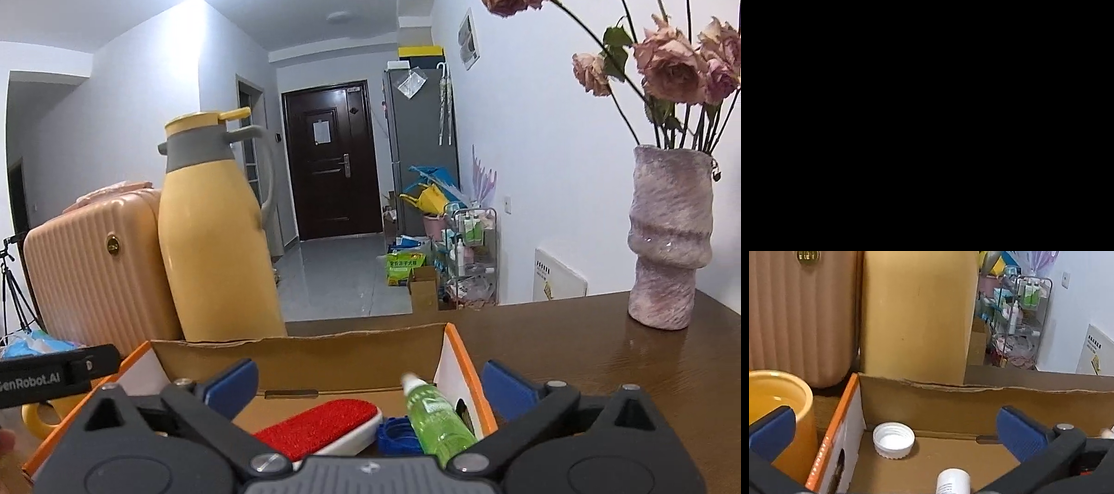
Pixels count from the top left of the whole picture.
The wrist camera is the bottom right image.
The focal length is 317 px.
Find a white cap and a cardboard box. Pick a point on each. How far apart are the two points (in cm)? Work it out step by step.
White cap: pixel (893, 439), depth ≈ 29.8 cm
Cardboard box: pixel (983, 400), depth ≈ 30.6 cm
Difference across the image ≈ 9.7 cm
Depth difference = 30.6 - 29.8 = 0.8 cm
Straight-line distance = √(difference across the image² + depth difference²) = √(9.7² + 0.8²) = 9.7 cm
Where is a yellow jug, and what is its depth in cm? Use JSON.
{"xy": [919, 285], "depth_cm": 33.0}
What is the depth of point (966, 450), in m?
0.31
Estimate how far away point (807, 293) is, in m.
0.33
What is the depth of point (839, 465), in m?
0.24
